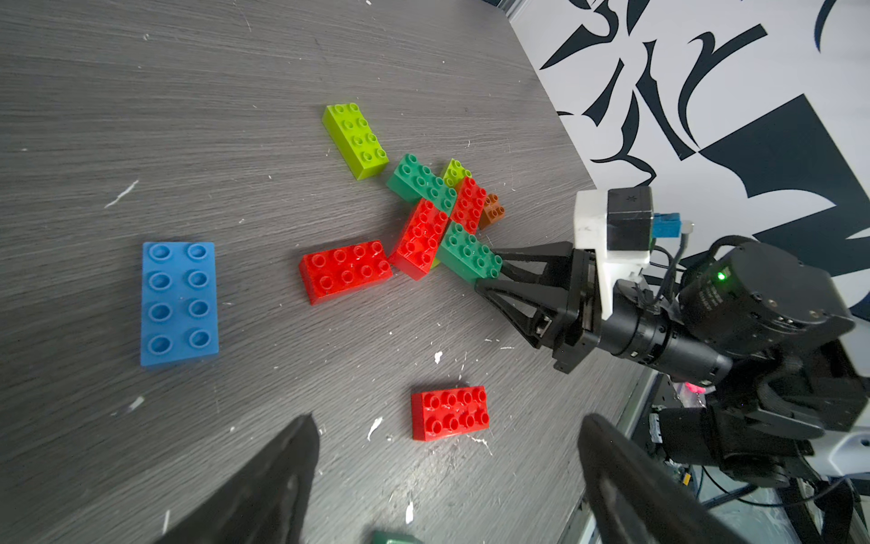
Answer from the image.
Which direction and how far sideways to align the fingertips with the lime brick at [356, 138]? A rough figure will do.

Left: 8 cm.

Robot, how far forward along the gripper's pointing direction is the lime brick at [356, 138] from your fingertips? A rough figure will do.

Roughly 24 cm.

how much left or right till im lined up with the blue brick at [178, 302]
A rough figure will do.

Left: 15 cm.

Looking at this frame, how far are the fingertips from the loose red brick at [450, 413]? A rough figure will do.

Roughly 16 cm.

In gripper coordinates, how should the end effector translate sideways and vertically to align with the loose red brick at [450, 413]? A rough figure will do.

Right: 1 cm, down: 12 cm.

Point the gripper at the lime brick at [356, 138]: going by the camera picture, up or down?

Up.

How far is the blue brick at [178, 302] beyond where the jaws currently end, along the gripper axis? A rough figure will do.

Roughly 8 cm.

